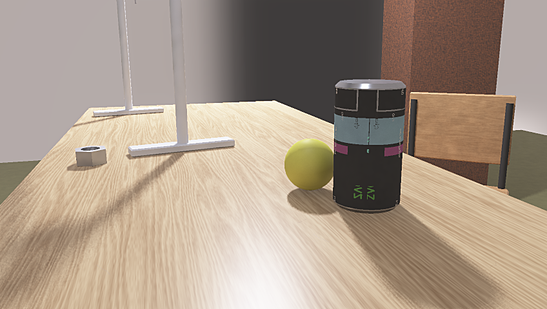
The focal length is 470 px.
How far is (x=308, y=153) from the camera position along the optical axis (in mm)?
492

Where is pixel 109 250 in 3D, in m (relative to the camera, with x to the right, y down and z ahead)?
(-0.129, 0.075, 0.371)

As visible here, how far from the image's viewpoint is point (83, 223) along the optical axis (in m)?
0.429

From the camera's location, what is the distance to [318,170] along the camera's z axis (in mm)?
490

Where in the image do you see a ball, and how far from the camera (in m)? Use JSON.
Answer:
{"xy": [309, 164], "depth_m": 0.489}

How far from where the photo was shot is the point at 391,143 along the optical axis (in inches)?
16.96

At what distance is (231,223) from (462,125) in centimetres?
180.7

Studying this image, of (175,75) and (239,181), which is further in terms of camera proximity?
(175,75)

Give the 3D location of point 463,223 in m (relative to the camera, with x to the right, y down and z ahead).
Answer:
(0.169, 0.062, 0.419)

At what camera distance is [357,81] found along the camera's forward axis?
44.8 cm

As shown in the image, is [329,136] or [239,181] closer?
[239,181]

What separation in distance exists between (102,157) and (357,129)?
0.378 meters

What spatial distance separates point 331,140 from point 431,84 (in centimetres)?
212.9

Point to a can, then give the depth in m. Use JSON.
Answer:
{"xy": [368, 144], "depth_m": 0.427}

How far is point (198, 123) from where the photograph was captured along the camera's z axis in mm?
987

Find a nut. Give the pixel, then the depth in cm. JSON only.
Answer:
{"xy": [91, 156], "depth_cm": 63.0}

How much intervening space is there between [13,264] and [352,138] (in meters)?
0.294

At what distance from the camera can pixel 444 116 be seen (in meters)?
2.039

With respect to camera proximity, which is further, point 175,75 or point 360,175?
point 175,75

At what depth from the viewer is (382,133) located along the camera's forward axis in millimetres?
425
